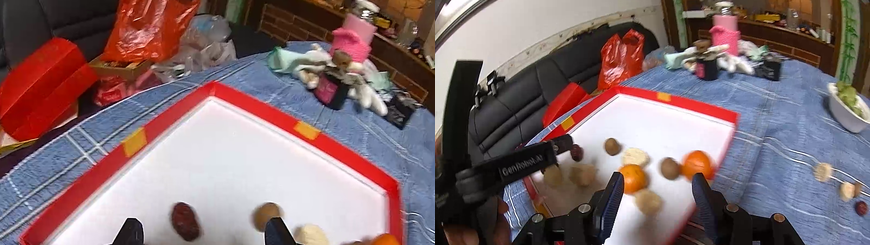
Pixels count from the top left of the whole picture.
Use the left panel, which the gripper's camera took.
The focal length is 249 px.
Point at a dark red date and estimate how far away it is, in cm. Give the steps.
Location: (185, 221)
Edge pixels: (177, 201), (192, 242)
Size in the image = √((192 − 177)² + (242 − 201)²) = 44 px
Actual size ≈ 3.1 cm
Depth = focal length × actual size ÷ size in the image = 249 × 3.1 ÷ 44 = 17.5 cm
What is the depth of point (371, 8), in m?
0.334
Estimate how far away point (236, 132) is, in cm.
26.8
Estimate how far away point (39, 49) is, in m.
0.649
